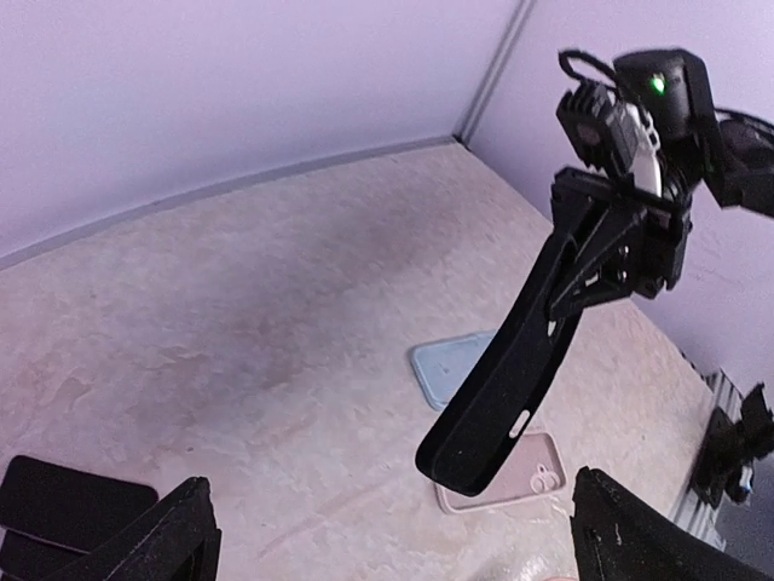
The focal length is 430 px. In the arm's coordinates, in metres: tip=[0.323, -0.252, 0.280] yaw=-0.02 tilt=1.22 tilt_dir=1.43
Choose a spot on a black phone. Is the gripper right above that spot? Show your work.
Black phone: pixel (508, 377)
Spot straight below the gripper: (291, 575)
Gap right in the picture ≈ 0.082 m
Gap up in the picture ≈ 0.082 m
Picture right, in the arm's axes = (cos(yaw), sin(yaw)) = (cos(-0.02), sin(-0.02)) = (1.000, -0.020)
Picture up, in the arm's axes = (-sin(yaw), cos(yaw)) = (0.020, 1.000)
Move = gap right × picture right + gap up × picture up = 0.082 × (1.000, -0.020) + 0.082 × (0.020, 1.000) = (0.084, 0.080) m
New position = tip + move = (0.323, -0.252) + (0.084, 0.080) = (0.407, -0.172) m
Length of the move = √(0.084² + 0.080²) = 0.116 m
Lined up (within 0.02 m)? 0.116 ≥ 0.02, so no
